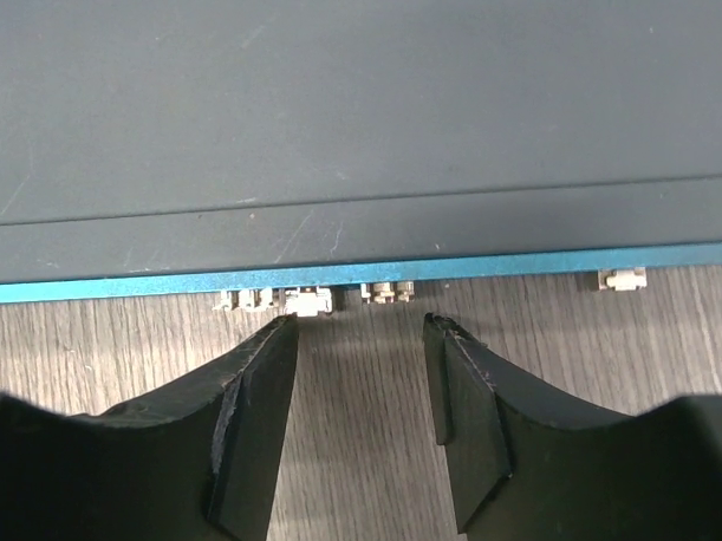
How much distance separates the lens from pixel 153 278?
116mm

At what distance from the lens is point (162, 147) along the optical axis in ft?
0.391

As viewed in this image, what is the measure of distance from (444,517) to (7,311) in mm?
166

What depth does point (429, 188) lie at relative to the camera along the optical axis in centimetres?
11.3

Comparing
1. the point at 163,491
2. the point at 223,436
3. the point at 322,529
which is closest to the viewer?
the point at 163,491

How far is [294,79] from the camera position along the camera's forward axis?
0.118 meters

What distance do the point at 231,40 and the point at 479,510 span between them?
126 mm

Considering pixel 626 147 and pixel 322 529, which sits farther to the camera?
pixel 322 529

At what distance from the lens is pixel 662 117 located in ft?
0.362

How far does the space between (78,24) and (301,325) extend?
106mm

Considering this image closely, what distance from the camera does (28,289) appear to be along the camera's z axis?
0.118 meters

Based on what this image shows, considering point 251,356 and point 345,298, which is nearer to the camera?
point 251,356

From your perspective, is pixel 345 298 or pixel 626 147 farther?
pixel 345 298

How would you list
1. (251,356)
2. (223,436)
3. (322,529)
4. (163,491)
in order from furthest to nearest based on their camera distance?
(322,529), (251,356), (223,436), (163,491)

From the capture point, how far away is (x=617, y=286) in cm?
13.1

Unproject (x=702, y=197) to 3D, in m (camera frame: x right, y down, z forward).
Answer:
(0.081, -0.017, 0.108)

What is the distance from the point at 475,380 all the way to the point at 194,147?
0.089 meters

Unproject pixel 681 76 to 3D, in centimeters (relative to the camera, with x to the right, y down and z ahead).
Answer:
(7.8, -4.8, 11.1)

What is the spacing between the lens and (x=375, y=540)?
149 millimetres

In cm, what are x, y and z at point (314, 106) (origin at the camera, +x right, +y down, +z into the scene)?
(-1.2, -4.1, 11.7)

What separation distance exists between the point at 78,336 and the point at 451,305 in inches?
5.08

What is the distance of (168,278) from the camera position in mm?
116

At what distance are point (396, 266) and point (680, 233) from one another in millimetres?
68
